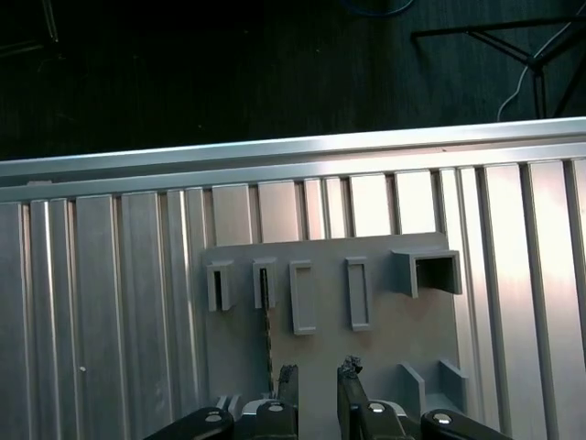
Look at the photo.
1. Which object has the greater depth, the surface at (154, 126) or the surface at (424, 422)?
surface at (154, 126)
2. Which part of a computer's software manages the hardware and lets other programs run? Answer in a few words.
The operating system
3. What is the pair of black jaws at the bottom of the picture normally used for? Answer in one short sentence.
It is used for grasping and holding objects.
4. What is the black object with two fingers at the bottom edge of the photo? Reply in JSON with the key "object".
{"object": "robot gripper"}
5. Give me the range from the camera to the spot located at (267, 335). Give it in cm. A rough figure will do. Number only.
29
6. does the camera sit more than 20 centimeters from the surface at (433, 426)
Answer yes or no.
No.
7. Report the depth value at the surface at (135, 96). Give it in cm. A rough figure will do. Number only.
108
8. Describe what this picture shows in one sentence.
A black gripper reaches over a grey board with raised slots and holders, which rests on a grooved metal table above a dark floor.
